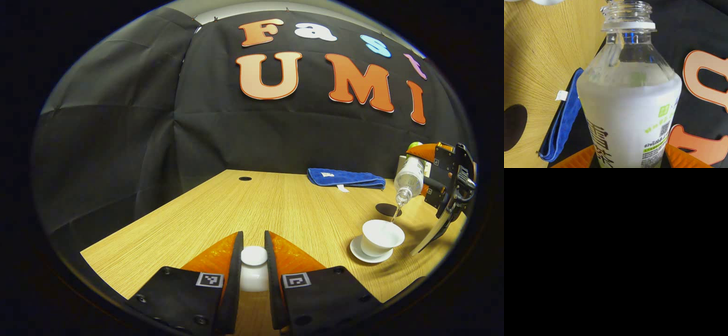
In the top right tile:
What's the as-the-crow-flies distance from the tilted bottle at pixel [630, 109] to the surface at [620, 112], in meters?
about 0.005 meters
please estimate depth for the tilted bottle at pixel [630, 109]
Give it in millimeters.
about 71 millimeters
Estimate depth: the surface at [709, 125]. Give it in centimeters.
about 51.6 centimeters
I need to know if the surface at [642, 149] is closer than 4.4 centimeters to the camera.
no
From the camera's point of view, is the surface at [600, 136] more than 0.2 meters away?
no
